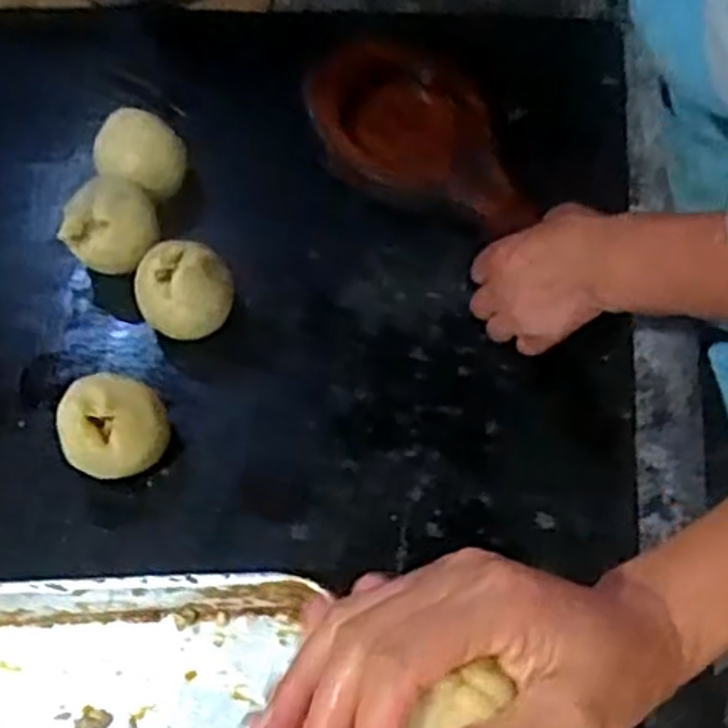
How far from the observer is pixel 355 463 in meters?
0.680

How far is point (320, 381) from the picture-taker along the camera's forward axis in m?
0.708

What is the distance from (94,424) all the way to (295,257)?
22.1cm

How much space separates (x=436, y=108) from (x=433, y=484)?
1.100ft

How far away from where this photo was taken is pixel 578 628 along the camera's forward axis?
285mm

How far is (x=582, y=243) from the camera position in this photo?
627 millimetres

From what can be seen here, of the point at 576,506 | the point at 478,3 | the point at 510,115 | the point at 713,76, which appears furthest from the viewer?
the point at 478,3

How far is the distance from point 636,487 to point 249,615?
0.298m

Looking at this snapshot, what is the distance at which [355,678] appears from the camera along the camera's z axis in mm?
274

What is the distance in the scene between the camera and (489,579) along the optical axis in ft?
0.934

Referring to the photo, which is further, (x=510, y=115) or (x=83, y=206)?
(x=510, y=115)

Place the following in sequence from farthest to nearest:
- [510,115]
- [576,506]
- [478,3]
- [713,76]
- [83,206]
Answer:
1. [478,3]
2. [510,115]
3. [83,206]
4. [576,506]
5. [713,76]

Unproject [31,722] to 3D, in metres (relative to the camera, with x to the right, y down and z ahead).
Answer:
(-0.226, 0.243, 0.589)

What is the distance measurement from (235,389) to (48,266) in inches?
8.17

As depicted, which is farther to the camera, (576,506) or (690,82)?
(576,506)

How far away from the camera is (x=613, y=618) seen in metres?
0.301

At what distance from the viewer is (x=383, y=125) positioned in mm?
809

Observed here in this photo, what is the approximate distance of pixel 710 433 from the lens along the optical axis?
84.3cm

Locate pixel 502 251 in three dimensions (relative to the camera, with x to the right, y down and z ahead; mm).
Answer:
(101, -78, 692)

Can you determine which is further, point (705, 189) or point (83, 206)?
point (83, 206)

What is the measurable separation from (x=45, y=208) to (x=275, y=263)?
217mm

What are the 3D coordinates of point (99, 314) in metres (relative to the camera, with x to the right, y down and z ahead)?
(-0.213, -0.036, 0.755)
